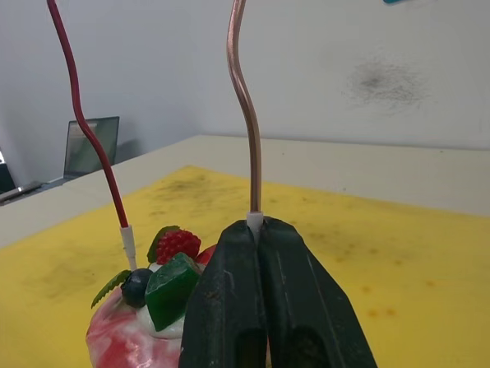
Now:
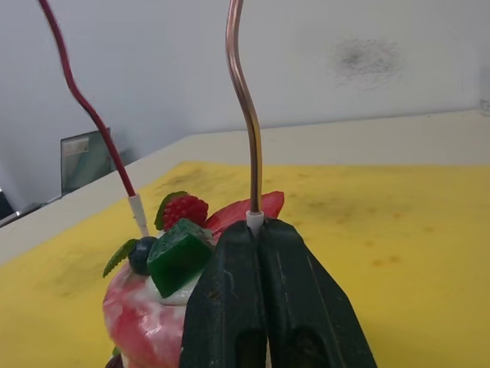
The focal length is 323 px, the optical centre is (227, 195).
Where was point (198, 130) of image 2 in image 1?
[207, 131]
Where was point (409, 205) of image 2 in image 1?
[412, 251]
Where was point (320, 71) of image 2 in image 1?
[337, 90]
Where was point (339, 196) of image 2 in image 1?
[342, 229]
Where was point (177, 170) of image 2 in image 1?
[181, 174]
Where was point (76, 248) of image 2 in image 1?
[69, 245]
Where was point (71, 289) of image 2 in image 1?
[58, 292]
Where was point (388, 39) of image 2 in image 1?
[411, 68]
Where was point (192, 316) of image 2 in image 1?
on the gripper
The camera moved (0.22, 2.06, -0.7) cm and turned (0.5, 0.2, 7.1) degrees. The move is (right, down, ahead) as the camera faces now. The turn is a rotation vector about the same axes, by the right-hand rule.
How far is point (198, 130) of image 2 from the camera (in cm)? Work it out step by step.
Match in image 1: (207, 131)
Lens distortion: small
Corrected for the turn = (207, 131) rotated by (-0.5, -0.2, -7.1) degrees = (198, 137)
Disparity in y = 137 - 130 = 7 px, too small to triangulate
Depth ~ 86.9 cm
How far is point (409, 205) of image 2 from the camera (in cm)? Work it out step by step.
Match in image 1: (412, 251)
Lens distortion: small
Corrected for the turn = (412, 251) rotated by (-0.5, -0.2, -7.1) degrees = (416, 231)
Disparity in y = 231 - 205 = 26 px
Pixels from centre = 231 - 195 = 36 px
Depth = (focal length * move down - pixels from centre * move ahead) / disparity = (323 * 2.06 - 36 * (-0.7)) / 26 = (665.38 - (-25.2)) / 26 = 690.58 / 26 = 26.6 cm
